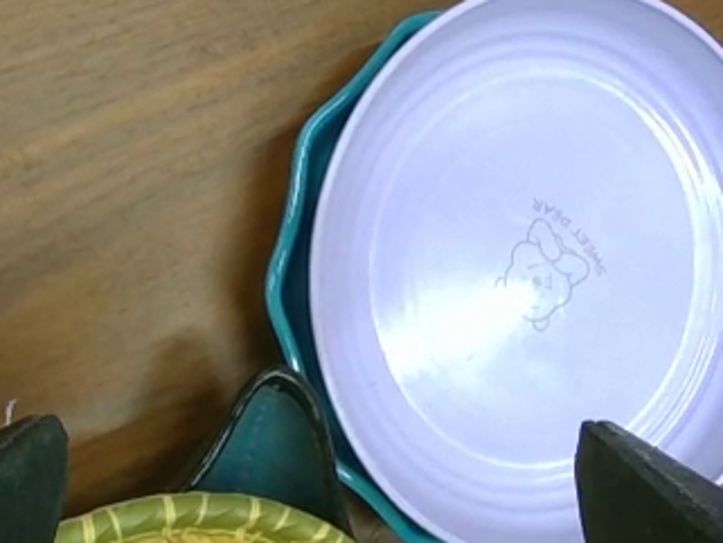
The distance from the camera to the point at 694,251 is 341 millimetres.
Of the point at 665,514 and the point at 485,181, the more distant from the viewpoint is the point at 485,181.
From the lens, the point at 483,48 is about 295 millimetres away.
In camera coordinates, the point at 555,305 has a depth of 319 millimetres.
The actual distance between the point at 485,181 and the point at 483,48 is close to 45 millimetres.
